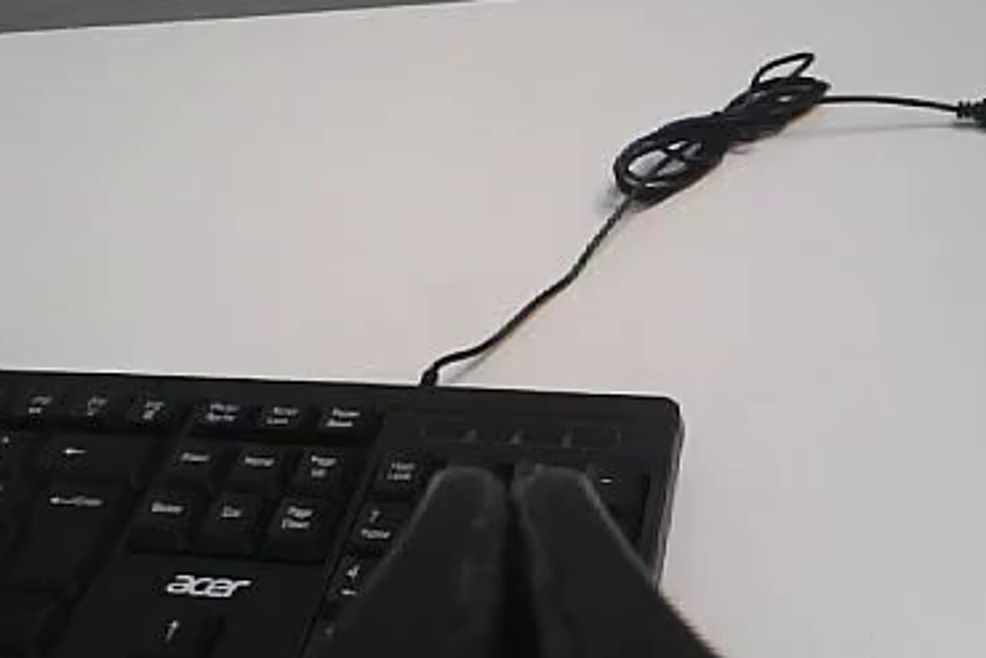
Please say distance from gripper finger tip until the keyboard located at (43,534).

approx. 282 millimetres

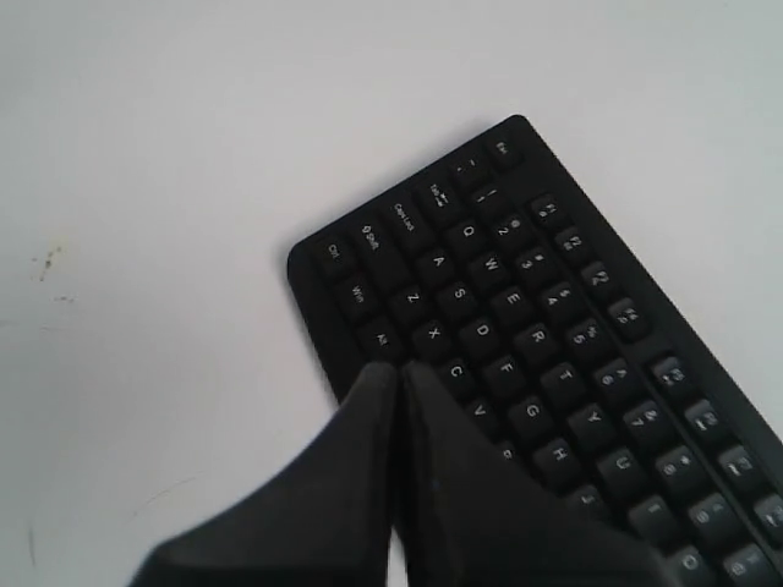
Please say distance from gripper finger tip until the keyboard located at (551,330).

approx. 155 millimetres

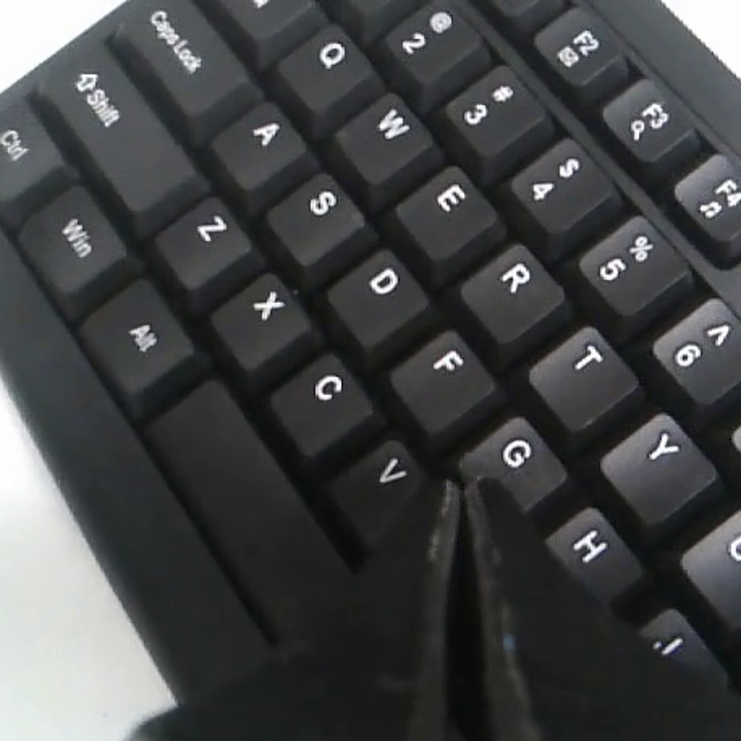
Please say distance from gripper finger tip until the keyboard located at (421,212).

approx. 64 millimetres

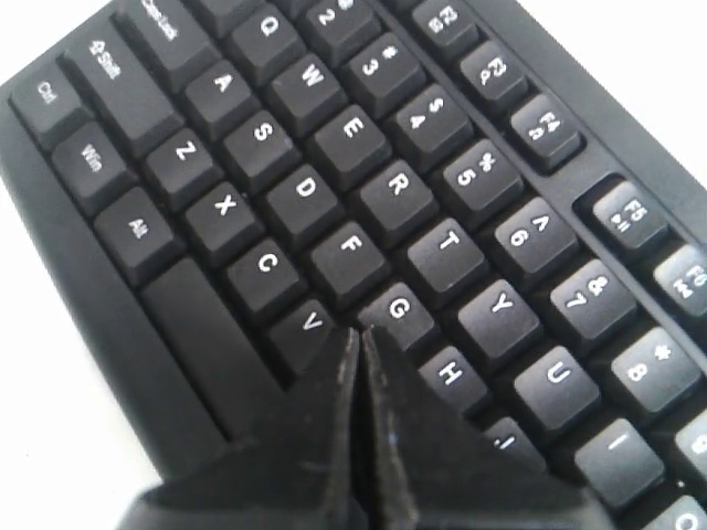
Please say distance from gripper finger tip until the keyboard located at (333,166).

approx. 57 millimetres

